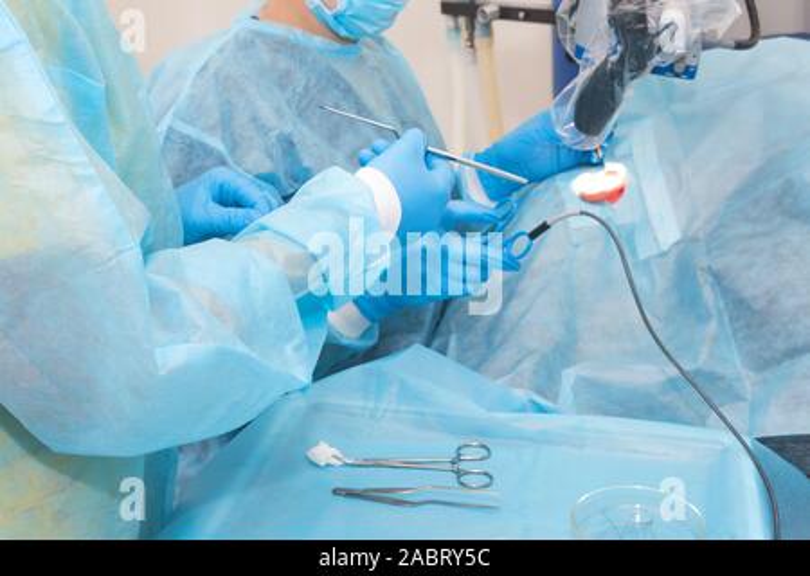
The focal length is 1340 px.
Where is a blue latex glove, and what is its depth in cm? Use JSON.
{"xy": [432, 281], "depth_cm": 140.7}
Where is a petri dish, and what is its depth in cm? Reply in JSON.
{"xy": [636, 515], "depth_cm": 111.5}
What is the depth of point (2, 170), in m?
0.962
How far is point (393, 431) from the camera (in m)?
1.241
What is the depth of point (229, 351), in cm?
103.3
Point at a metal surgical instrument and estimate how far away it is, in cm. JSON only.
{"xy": [434, 150], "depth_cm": 142.8}
